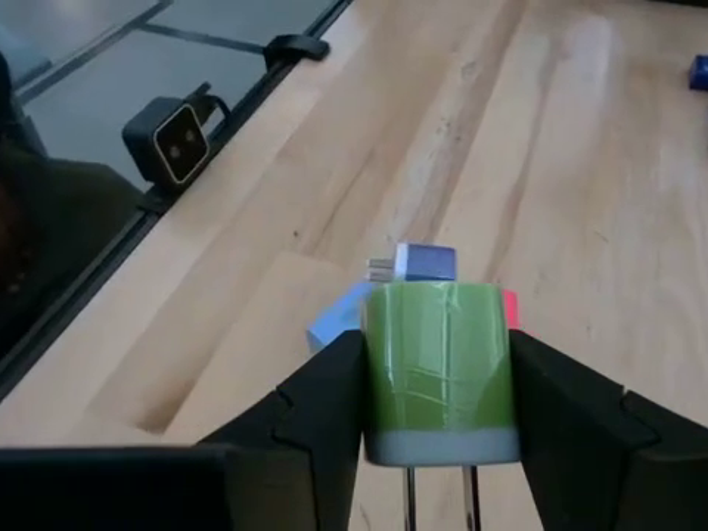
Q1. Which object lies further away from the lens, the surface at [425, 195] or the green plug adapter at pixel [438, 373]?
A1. Probably the surface at [425, 195].

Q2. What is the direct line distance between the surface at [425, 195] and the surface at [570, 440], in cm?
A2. It's about 27.9 cm.

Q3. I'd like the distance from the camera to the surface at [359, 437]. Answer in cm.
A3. Around 8.9 cm.

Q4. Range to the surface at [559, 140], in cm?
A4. Around 36.7 cm.

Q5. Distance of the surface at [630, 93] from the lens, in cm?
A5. 40.1 cm, roughly.

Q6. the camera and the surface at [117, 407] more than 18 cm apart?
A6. Yep

